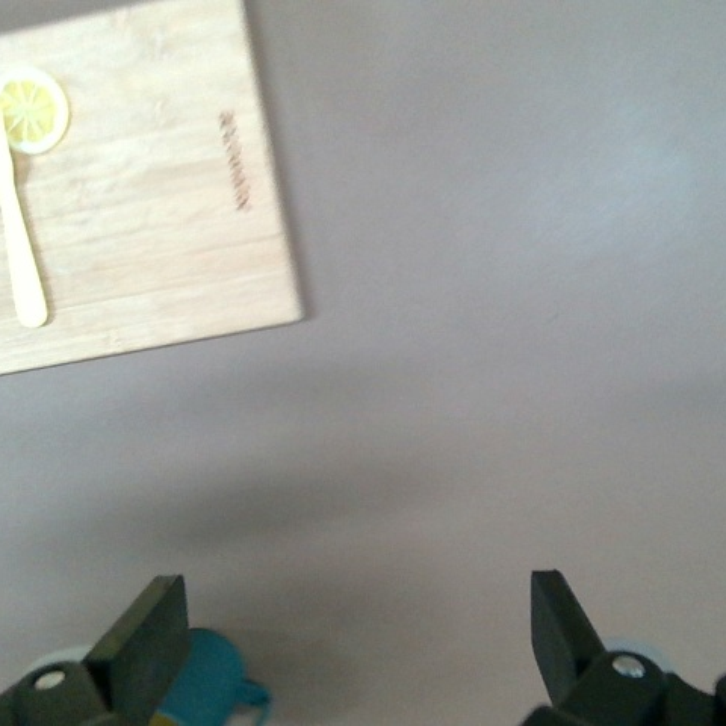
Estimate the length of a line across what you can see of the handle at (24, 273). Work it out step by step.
True size: about 10.2 cm
Edge pixels: (6, 185), (35, 326)
Size in pixels = sqrt((35 - 6)^2 + (326 - 185)^2) = 144 px
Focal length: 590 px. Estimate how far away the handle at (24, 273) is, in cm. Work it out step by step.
Distance = focal length * true size / size in pixels = 590 * 10.2 / 144 = 41.8 cm
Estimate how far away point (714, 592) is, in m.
0.452
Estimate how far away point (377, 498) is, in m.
0.458
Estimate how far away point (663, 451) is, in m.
0.439
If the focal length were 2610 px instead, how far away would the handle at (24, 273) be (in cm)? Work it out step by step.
Distance = focal length * true size / size in pixels = 2610 * 10.2 / 144 = 184.9 cm
